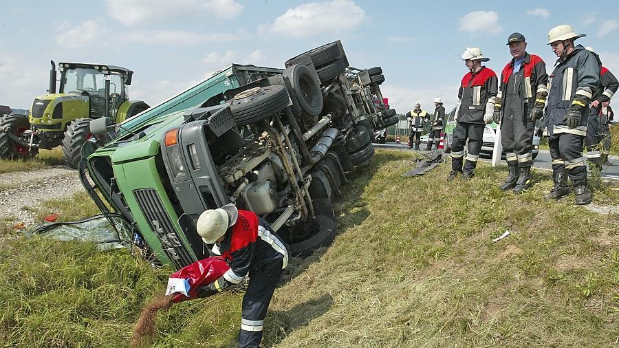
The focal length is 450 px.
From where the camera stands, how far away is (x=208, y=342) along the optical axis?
3457 millimetres

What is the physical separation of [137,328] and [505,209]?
3.34 metres

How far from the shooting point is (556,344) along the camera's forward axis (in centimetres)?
249

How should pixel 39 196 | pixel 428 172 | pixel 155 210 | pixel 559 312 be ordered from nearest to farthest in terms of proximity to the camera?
pixel 559 312 < pixel 155 210 < pixel 428 172 < pixel 39 196

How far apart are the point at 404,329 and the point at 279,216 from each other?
6.44ft

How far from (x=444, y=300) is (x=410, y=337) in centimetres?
37

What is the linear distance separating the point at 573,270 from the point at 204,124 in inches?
116

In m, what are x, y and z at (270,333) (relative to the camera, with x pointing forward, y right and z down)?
(3.54, -0.30, 1.25)

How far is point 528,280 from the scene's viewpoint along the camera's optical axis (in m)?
3.05

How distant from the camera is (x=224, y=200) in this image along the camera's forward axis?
145 inches

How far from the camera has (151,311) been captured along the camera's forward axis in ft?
11.1

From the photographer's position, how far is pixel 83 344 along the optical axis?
10.7 ft

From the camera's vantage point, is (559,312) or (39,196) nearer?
(559,312)

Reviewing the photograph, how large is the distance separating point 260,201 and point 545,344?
2530 mm

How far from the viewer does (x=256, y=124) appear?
189 inches

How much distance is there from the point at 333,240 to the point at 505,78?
2.56m

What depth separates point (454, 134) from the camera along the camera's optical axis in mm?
5672

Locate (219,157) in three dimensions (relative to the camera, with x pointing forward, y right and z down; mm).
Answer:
(4625, -924, -165)

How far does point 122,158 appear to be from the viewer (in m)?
3.94

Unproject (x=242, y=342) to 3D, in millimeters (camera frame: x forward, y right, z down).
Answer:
(3283, -486, 1224)

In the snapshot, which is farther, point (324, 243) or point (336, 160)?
point (336, 160)

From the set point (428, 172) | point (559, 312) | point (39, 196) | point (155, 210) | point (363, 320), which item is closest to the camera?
point (559, 312)

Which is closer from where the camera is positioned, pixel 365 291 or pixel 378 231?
pixel 365 291
